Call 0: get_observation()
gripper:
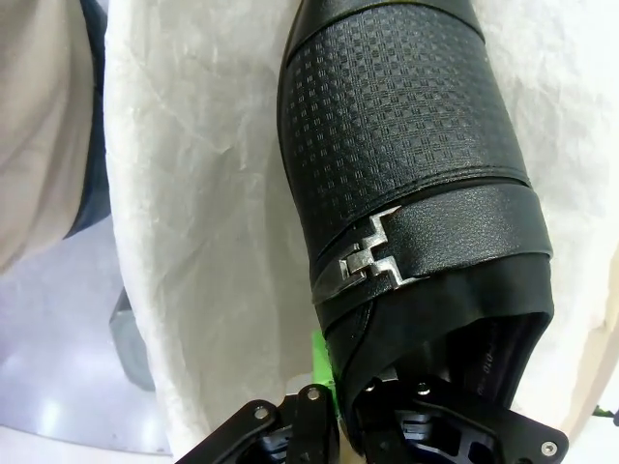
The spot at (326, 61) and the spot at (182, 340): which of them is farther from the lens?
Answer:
the spot at (182, 340)
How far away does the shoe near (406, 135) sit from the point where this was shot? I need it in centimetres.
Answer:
about 10.1 centimeters
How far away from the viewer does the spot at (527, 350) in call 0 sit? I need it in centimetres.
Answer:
about 10.4 centimeters
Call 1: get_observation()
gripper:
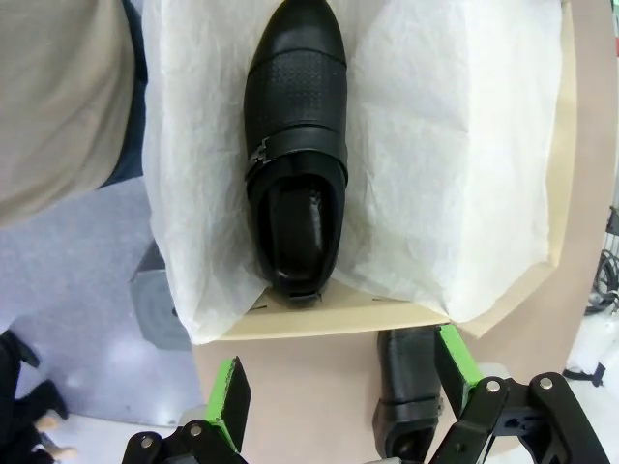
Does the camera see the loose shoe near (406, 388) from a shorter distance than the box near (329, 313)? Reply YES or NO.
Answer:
NO
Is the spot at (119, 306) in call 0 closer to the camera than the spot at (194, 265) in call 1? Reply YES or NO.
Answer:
NO
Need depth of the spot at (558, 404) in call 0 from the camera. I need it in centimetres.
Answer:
about 36.1 centimeters
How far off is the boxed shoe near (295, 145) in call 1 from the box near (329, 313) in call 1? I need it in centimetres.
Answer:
about 13.7 centimeters
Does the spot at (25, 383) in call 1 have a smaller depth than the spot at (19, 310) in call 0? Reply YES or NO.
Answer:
NO
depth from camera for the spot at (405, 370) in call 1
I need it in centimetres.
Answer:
about 36.5 centimeters
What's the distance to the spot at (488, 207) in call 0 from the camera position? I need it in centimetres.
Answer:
about 9.0 centimeters
